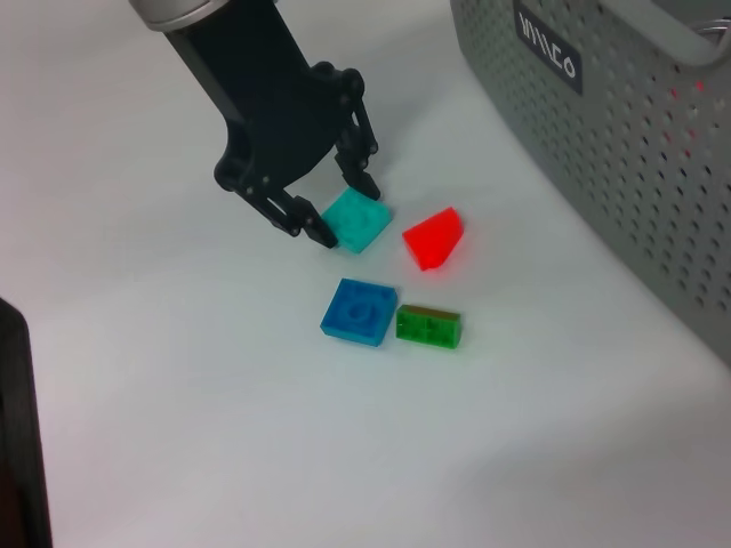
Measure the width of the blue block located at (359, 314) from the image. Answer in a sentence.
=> The blue block located at (359, 314) measures 3.3 centimeters across.
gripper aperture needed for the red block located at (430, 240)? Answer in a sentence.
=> The real width of the red block located at (430, 240) is roughly 3.2 centimeters.
